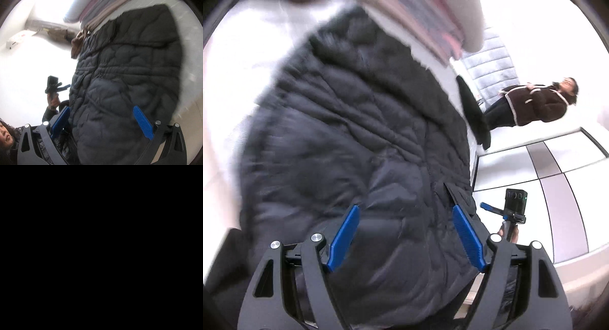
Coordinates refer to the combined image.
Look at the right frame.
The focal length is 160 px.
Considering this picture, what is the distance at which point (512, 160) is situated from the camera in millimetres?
1783

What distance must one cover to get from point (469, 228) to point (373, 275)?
0.129 metres

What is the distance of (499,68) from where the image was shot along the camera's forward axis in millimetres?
1403

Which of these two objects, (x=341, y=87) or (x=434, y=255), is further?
(x=434, y=255)

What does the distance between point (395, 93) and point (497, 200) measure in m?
1.635

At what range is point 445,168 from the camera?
14.68 inches

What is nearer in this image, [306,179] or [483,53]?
[306,179]

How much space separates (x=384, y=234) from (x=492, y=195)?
5.649ft

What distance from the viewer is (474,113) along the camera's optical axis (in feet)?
2.643

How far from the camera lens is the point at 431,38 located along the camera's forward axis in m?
0.596

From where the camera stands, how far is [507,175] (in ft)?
5.366

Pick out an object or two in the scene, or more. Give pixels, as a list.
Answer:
- brown coat (535, 107)
- black quilted jacket (368, 157)

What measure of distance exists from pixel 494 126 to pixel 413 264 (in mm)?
1406

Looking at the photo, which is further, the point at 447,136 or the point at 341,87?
the point at 447,136

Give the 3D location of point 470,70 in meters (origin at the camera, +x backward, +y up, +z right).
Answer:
(-1.563, 1.228, 0.828)

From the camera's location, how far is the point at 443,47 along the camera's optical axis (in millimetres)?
662

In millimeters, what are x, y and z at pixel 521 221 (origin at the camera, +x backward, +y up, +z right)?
(-396, -180, 391)

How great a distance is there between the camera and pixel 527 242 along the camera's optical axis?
831 millimetres
